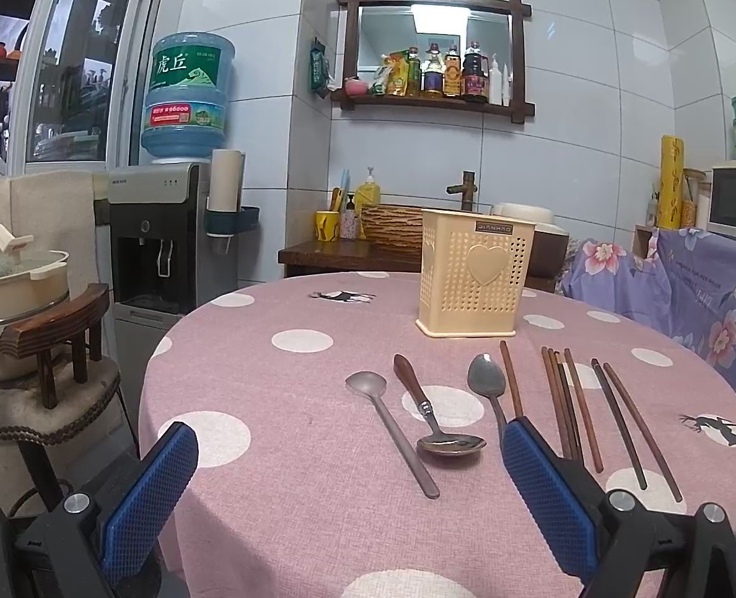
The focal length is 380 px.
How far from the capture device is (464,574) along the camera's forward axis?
0.468 feet

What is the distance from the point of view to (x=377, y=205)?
1.062 m

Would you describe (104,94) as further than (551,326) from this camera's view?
Yes

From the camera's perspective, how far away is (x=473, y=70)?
114.0 centimetres

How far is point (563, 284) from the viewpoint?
3.074 ft

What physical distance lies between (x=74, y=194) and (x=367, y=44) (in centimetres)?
120.1

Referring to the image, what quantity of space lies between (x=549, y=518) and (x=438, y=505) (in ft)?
0.443

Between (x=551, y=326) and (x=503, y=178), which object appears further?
(x=503, y=178)

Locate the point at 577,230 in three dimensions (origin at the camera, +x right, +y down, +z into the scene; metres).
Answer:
(0.821, -0.271, 1.309)

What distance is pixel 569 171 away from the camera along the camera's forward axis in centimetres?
125.9

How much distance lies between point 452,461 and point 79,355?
52.6 cm

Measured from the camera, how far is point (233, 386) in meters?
0.308

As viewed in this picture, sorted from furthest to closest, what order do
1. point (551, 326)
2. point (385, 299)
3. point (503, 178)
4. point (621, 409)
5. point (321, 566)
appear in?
point (503, 178) → point (385, 299) → point (551, 326) → point (621, 409) → point (321, 566)

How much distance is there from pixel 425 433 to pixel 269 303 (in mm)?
359

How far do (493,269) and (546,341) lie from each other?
0.130 metres

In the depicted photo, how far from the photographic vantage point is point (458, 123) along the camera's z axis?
130.0cm

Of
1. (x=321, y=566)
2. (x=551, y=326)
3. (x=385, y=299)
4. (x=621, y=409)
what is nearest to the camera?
(x=321, y=566)

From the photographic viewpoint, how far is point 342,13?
1239mm

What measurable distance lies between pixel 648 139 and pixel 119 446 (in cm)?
229.9

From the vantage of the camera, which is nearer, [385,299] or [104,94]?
[385,299]

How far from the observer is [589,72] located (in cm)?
112.7

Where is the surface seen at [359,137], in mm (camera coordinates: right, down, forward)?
(-27, -626, 1383)

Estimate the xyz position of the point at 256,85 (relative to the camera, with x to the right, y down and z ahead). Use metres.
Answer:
(-0.339, -0.671, 1.013)
